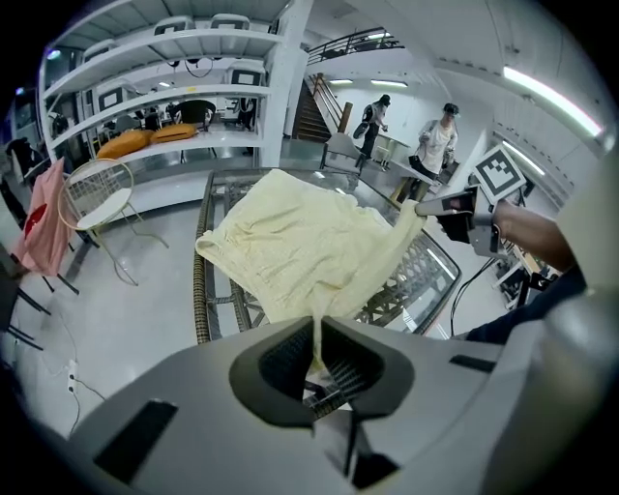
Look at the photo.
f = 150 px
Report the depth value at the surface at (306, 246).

242 mm

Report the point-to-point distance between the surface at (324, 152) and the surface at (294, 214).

1644 mm

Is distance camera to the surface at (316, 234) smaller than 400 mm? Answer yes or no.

yes

